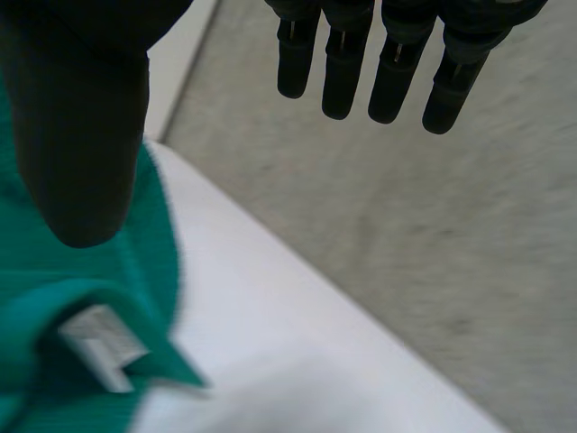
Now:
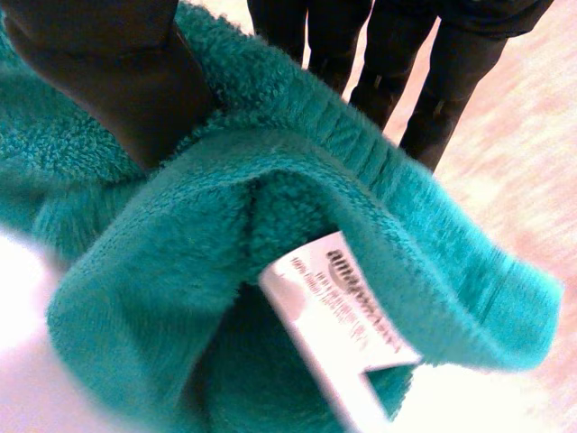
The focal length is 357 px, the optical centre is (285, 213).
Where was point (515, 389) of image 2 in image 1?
out of view
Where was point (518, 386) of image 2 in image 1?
out of view
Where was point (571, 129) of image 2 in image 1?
out of view
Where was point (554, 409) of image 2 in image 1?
out of view
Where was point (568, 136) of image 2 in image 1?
out of view
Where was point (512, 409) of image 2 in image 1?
out of view
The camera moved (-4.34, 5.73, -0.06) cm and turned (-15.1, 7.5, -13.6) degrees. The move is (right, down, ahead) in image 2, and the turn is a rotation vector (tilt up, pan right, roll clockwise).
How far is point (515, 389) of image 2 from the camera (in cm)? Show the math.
Match in image 1: out of view, so can't triangulate
Estimated depth: about 45.7 cm
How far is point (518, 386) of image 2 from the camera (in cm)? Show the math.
Match in image 1: out of view, so can't triangulate
Estimated depth: about 45.6 cm
